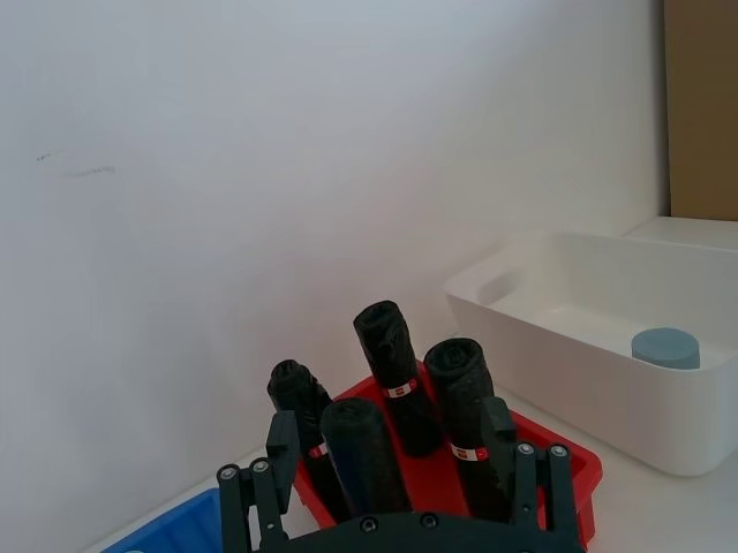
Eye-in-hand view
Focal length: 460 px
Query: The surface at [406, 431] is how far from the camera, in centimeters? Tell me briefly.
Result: Somewhere near 43.5 centimetres.
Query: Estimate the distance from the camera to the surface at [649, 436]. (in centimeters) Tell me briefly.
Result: 34.8 centimetres from the camera.
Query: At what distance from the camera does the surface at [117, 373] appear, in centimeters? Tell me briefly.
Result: Around 45.4 centimetres.
